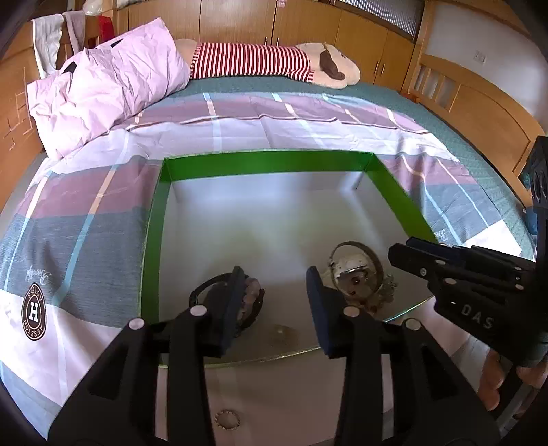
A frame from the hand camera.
**Out of the surface at x=222, y=250 and the surface at x=286, y=98, which is closer in?
[A] the surface at x=286, y=98 [B] the surface at x=222, y=250**
[B] the surface at x=222, y=250

**how far between the surface at x=283, y=394 and the surface at x=286, y=98
[A] 317.7 centimeters [B] 144.8 centimeters [C] 66.0 centimeters**
[C] 66.0 centimeters

**Please give distance of the surface at x=160, y=206 from the surface at x=222, y=250.
[A] 8.2 centimeters [B] 4.2 centimeters**
[A] 8.2 centimeters

**From where this photo was taken, how far away is the surface at x=160, y=206?
[A] 11.1 centimeters [B] 18.8 centimeters [C] 6.6 centimeters**
[B] 18.8 centimeters

**Tell me the distance from the viewpoint to the surface at x=233, y=175.
[A] 41.9 centimeters [B] 24.8 centimeters**
[B] 24.8 centimeters

